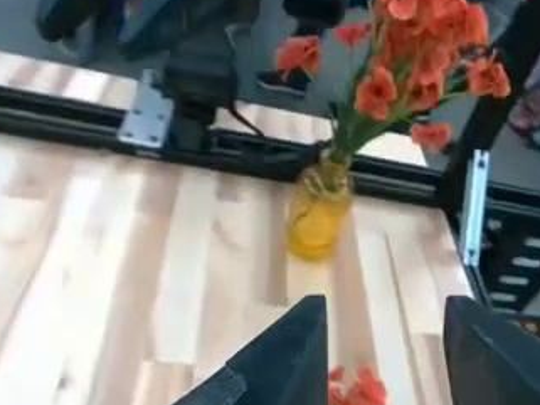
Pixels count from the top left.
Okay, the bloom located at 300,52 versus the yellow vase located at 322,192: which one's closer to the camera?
bloom
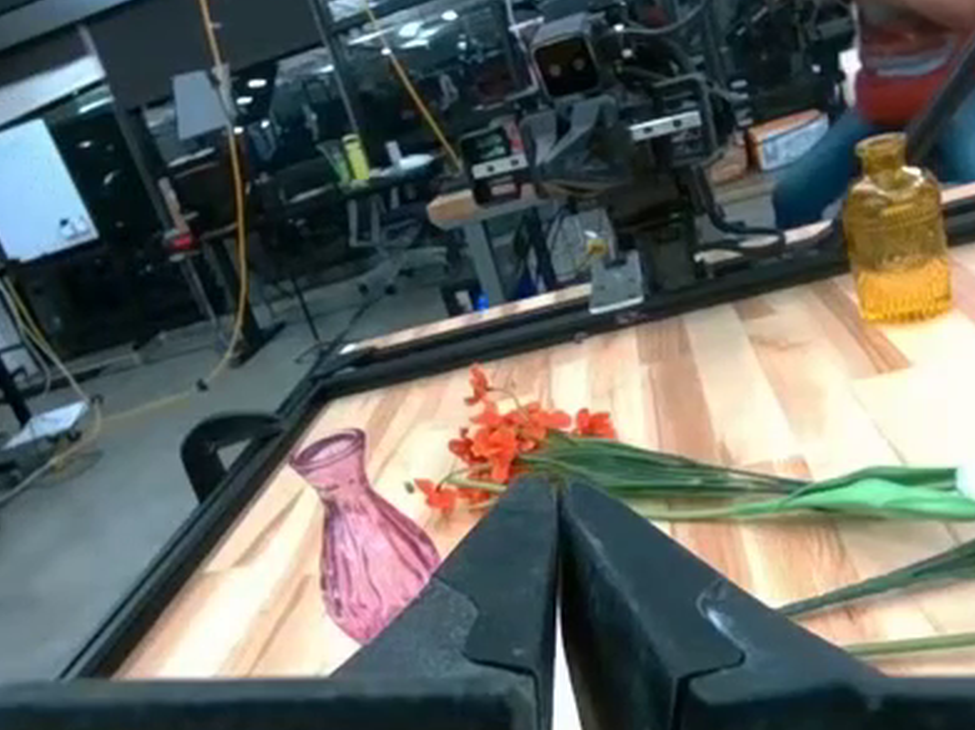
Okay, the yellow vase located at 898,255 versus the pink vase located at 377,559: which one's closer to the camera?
pink vase
